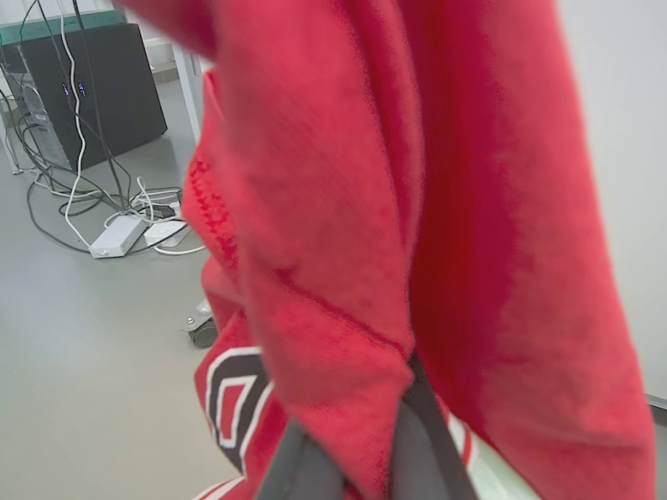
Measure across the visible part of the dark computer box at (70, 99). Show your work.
Real span ~ 53.7 cm
Edge pixels: (18, 113), (152, 78)
Span in pixels = sqrt((152 - 18)**2 + (113 - 78)**2) = 138 px
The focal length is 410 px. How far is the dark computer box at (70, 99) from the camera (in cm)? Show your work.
Depth = focal length * real span / span in pixels = 410 * 53.7 / 138 = 159.5 cm
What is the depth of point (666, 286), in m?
0.54
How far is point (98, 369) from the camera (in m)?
0.80
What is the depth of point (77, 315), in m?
0.93
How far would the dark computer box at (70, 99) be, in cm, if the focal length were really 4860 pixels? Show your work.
Depth = focal length * real span / span in pixels = 4860 * 53.7 / 138 = 1891.2 cm
